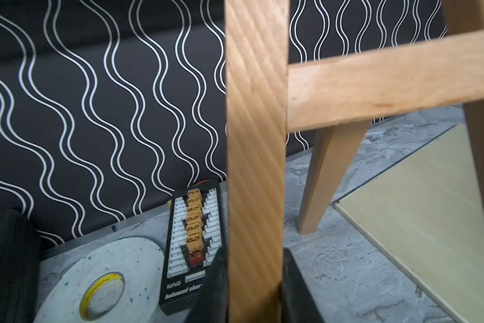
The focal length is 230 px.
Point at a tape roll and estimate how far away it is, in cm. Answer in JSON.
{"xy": [97, 293], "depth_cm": 22.8}
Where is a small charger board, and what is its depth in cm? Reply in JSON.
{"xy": [191, 251], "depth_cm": 24.3}
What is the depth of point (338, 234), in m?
0.261
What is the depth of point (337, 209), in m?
0.287
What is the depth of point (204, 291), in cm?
7.0
